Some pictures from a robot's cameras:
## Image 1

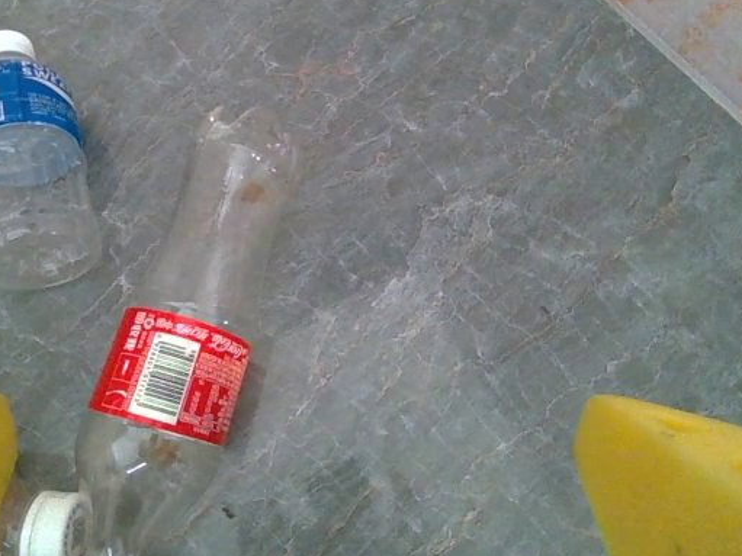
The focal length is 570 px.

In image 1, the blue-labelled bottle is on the left.
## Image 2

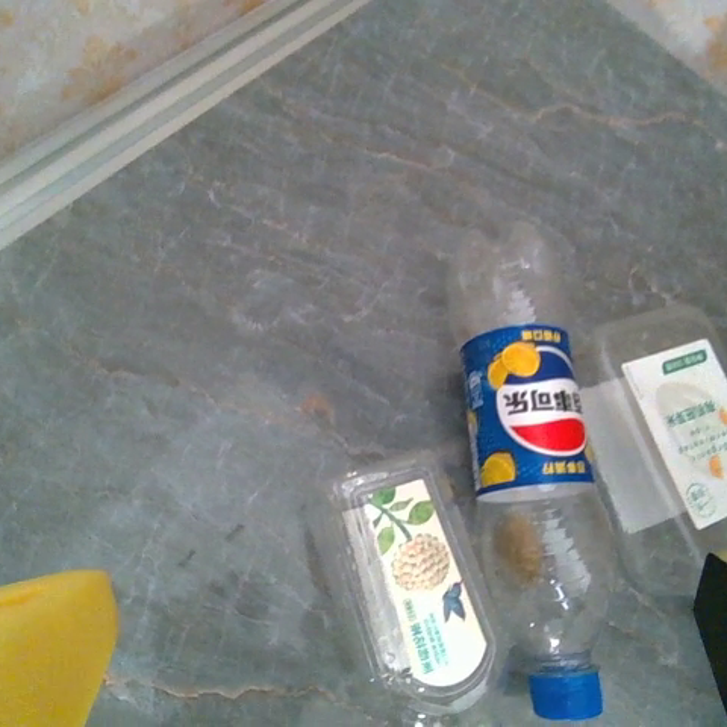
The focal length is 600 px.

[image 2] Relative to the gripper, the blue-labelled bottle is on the right.
